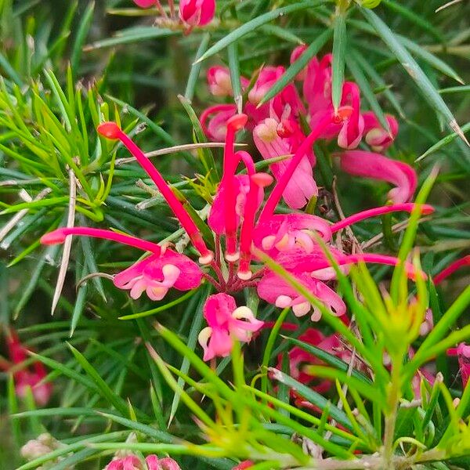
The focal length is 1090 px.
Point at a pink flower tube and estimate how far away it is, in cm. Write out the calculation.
Location: (281, 149)
Opposite edges: (260, 122), (308, 201)
Apparent span = √((308 - 260)² + (201 - 122)²) = 92 px
Physical span ≈ 1.4 cm
Depth = focal length · physical span / apparent span = 1090 · 1.4 / 92 = 16.6 cm
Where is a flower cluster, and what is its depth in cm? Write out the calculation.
Location: (254, 210)
Opposite edges: (132, 298), (361, 113)
Apparent span = √((361 - 132)² + (298 - 113)²) = 294 px
Physical span ≈ 4.2 cm
Depth = focal length · physical span / apparent span = 1090 · 4.2 / 294 = 15.6 cm
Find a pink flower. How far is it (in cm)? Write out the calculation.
Location: (144, 269)
Opposite edges: (50, 232), (197, 285)
Apparent span = √((197 - 50)² + (285 - 232)²) = 156 px
Physical span ≈ 2.2 cm
Depth = focal length · physical span / apparent span = 1090 · 2.2 / 156 = 15.4 cm
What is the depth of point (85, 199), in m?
0.169
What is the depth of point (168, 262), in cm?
15.4
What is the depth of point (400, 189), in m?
0.181
